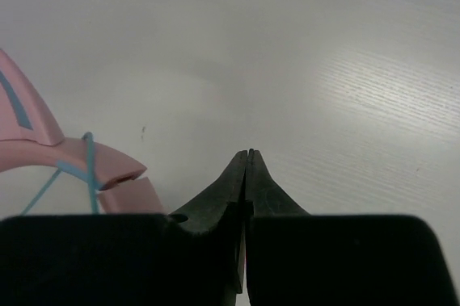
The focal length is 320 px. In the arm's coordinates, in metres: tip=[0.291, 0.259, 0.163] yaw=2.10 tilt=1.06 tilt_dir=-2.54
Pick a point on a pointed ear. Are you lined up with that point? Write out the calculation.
Pointed ear: at (27, 119)
Where the gripper would land, going straight down: (277, 166)
Gap right in the image ≈ -0.088 m
Gap up in the image ≈ 0.017 m
Image right, in the arm's axes = (cos(yaw), sin(yaw)) = (cos(2.10), sin(2.10)) = (-0.505, 0.863)
Image up, in the arm's axes = (-sin(yaw), cos(yaw)) = (-0.863, -0.505)
Move = gap right · image right + gap up · image up = -0.088 · (-0.505, 0.863) + 0.017 · (-0.863, -0.505) = (0.030, -0.085) m
New position = tip + move = (0.291, 0.259) + (0.030, -0.085) = (0.321, 0.174) m
Length of the move = √(0.030² + (-0.085)²) = 0.090 m
Lined up (within 0.02 m)? 0.090 ≥ 0.02, so no
